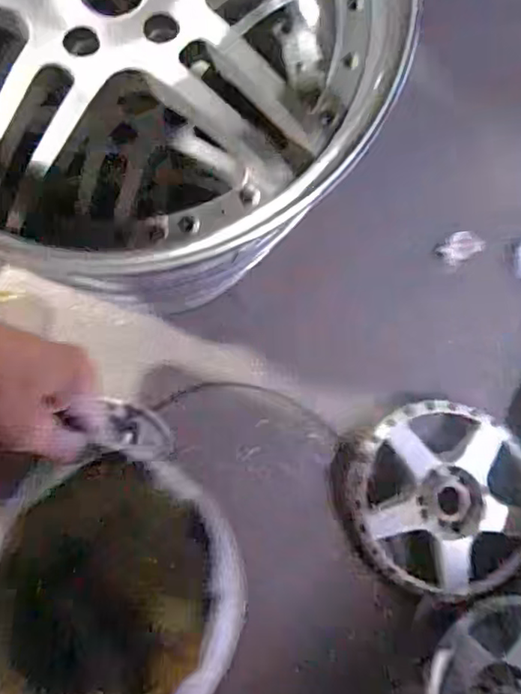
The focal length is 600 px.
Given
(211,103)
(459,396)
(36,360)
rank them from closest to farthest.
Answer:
(36,360)
(211,103)
(459,396)

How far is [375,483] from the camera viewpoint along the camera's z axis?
1.349 m

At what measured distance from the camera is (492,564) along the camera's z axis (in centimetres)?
133.6

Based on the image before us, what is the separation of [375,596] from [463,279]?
68.6 cm

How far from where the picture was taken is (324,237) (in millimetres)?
1580

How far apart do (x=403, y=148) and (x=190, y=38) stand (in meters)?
1.162

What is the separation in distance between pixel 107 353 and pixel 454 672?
0.873m

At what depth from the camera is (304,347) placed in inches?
61.79

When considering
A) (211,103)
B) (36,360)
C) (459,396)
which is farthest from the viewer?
(459,396)

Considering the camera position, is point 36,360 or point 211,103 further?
point 211,103

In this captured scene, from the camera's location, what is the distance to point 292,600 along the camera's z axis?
1409mm

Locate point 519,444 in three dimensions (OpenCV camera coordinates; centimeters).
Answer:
(50.6, 16.7, 136.7)

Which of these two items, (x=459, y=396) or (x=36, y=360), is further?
(x=459, y=396)

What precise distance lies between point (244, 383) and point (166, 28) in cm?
92.9

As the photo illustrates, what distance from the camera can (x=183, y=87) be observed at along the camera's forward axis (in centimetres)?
43.8

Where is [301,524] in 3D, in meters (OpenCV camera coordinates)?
(0.068, 0.338, 1.376)

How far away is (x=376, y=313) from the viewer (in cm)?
152.3

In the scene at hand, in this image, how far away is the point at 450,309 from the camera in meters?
1.452

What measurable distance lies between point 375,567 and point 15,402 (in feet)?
3.699

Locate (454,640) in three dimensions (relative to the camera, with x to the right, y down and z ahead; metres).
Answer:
(0.346, 0.519, 1.342)

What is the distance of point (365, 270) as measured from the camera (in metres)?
1.540

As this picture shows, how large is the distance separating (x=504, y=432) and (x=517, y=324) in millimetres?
232
